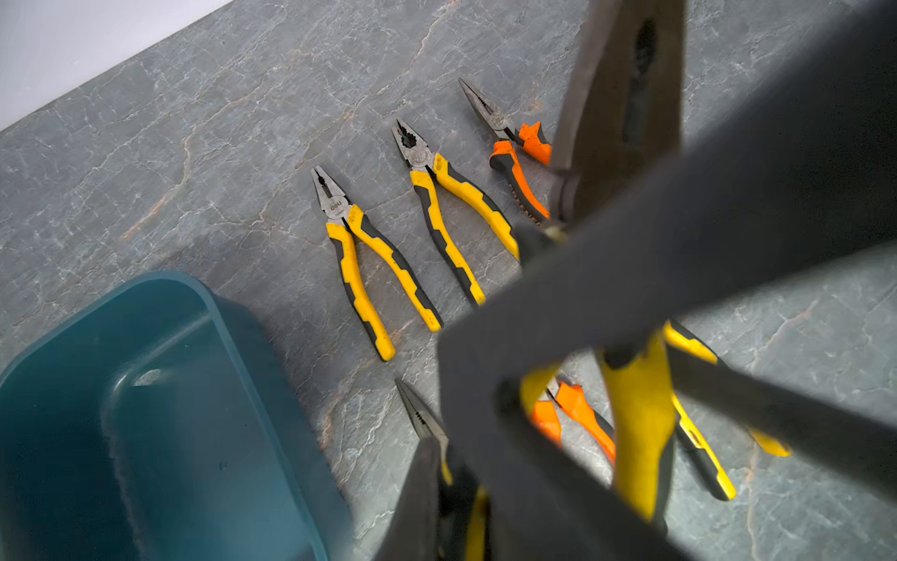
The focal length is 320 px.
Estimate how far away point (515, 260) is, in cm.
26.5
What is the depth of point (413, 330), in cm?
25.7
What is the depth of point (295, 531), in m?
0.226
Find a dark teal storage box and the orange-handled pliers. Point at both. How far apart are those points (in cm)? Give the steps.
Dark teal storage box: pixel (160, 454), depth ≈ 24.4 cm
Orange-handled pliers: pixel (528, 137), depth ≈ 26.8 cm
Difference across the image ≈ 37.7 cm
Depth difference = 26.8 − 24.4 = 2.4 cm
Total distance = √(difference across the image² + depth difference²) = √(37.7² + 2.4²) = 37.8 cm
